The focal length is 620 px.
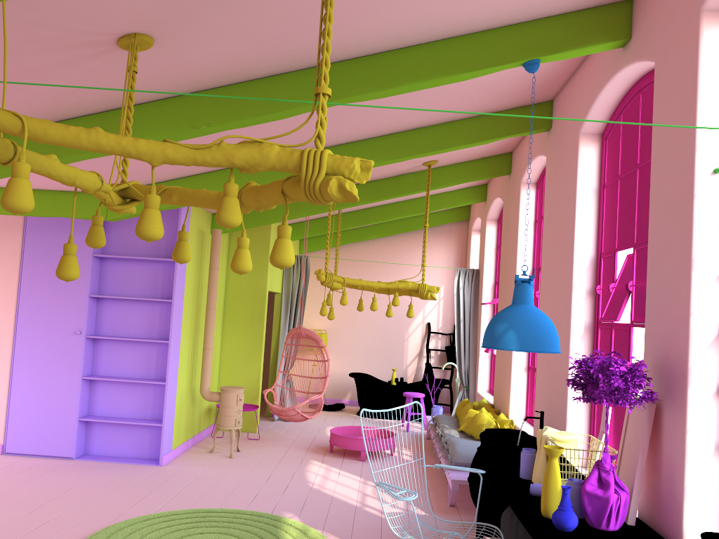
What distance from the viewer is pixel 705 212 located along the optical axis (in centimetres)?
322

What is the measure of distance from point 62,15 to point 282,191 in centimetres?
162

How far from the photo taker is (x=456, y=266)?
1244cm

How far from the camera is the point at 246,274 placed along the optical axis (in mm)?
9318

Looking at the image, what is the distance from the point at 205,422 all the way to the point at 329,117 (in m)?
5.08

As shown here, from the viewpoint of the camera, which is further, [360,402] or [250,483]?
[360,402]

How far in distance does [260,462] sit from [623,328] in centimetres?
463

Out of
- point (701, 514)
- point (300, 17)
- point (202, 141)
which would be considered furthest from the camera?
point (202, 141)

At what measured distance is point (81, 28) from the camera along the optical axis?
10.7 ft

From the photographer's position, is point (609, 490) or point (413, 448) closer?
point (609, 490)

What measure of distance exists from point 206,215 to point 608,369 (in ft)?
19.5

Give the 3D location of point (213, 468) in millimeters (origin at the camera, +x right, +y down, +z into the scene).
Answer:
(-1656, 2181, 7079)

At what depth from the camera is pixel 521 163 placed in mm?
7648

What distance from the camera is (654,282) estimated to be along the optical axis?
364cm

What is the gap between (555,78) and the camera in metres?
5.60

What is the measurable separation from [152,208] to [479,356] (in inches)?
332

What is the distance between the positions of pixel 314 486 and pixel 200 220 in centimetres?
357

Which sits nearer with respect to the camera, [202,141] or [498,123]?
[202,141]

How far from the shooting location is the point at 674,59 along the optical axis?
3544 mm

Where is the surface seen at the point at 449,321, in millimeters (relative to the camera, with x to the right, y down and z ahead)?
(1781, 884, 12388)

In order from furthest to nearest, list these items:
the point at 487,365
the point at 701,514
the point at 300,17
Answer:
1. the point at 487,365
2. the point at 300,17
3. the point at 701,514

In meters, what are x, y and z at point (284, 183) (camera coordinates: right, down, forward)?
(-0.30, -0.38, 2.51)

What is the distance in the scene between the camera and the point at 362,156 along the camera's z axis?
6.32 metres
